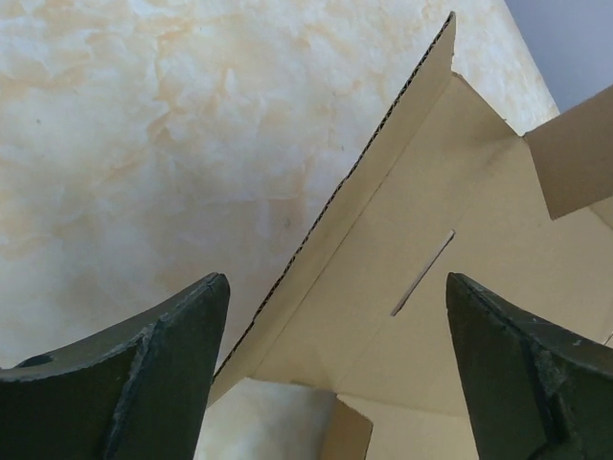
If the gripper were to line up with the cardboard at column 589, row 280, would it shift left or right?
right
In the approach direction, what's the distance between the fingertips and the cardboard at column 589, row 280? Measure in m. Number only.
0.084
